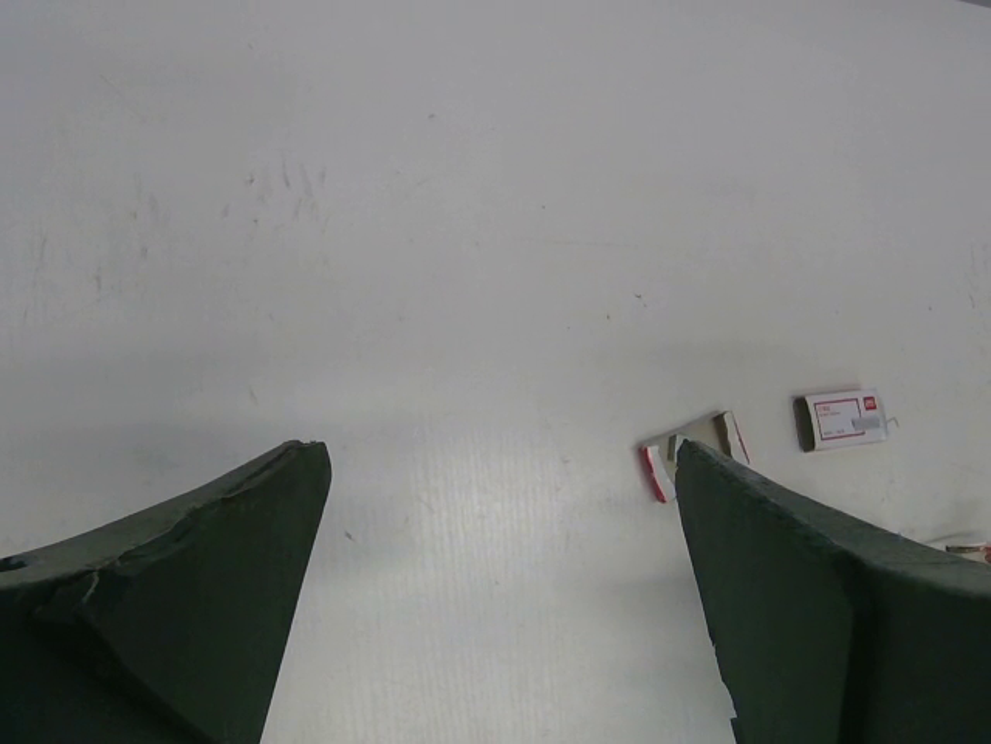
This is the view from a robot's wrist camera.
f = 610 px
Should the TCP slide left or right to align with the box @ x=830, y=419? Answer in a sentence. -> The box @ x=830, y=419 is positioned to the gripper's right.
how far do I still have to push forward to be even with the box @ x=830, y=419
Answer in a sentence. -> Along where the gripper points, the separation between its tips and the box @ x=830, y=419 is 171 mm.
